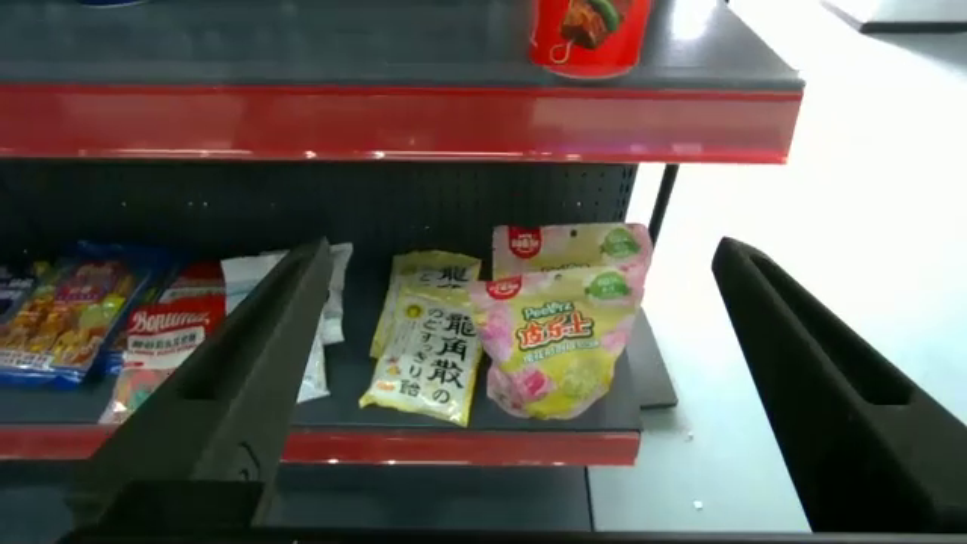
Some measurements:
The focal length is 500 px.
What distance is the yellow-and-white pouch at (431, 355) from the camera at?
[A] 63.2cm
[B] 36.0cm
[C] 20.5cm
[A] 63.2cm
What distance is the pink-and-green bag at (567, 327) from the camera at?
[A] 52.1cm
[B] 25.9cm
[A] 52.1cm
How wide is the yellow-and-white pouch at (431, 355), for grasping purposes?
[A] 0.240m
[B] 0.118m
[B] 0.118m
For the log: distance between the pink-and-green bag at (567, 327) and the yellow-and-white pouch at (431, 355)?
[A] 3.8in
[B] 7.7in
[B] 7.7in
